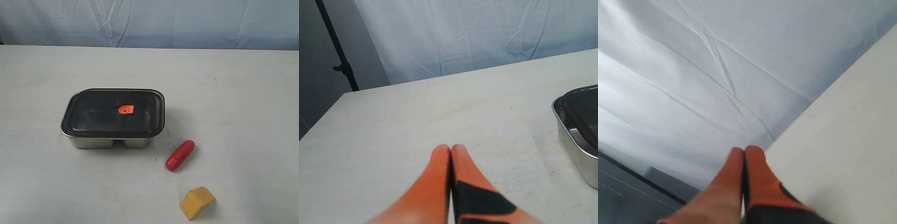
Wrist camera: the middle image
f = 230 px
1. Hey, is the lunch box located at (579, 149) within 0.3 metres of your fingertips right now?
yes
